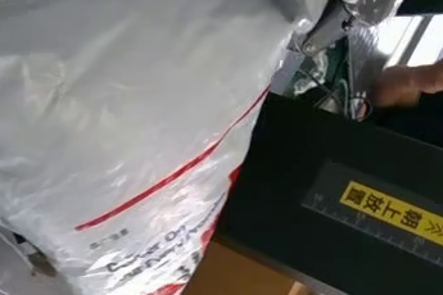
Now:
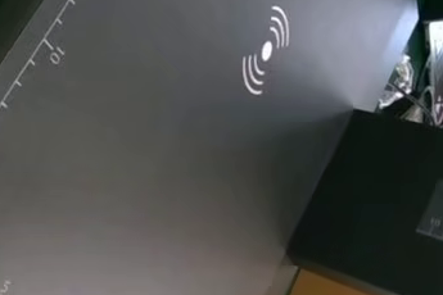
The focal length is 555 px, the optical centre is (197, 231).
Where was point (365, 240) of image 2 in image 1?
[256, 211]
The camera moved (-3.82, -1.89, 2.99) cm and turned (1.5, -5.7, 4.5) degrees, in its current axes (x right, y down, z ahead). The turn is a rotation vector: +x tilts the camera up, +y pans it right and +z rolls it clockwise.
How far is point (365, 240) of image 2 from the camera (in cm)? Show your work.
In image 1: (256, 211)
Lens distortion: small
Without the rotation = (256, 211) rotated by (-1.5, 5.7, -4.5) degrees = (311, 219)
Parallax in x = 311 - 365 = -54 px
Pixels from centre = 311 - 197 = 114 px
Depth = (focal length × move right - pixels from centre × move ahead) / parallax = (555 × (-3.82) - 114 × 2.99) / (-54) = (-2120.1 - 340.86) / (-54) = -2460.96 / (-54) = 45.6 cm
